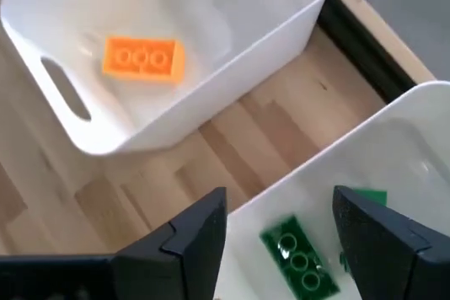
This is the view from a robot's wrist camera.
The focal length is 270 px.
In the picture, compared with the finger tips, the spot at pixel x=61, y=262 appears lower.
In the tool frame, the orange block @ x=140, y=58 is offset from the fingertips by 0.111 meters to the left, 0.047 meters up and 0.150 meters forward.
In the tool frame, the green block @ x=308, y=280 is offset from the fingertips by 0.029 meters to the right, 0.113 meters down and 0.067 meters forward.
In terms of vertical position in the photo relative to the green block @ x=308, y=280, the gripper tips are further up.
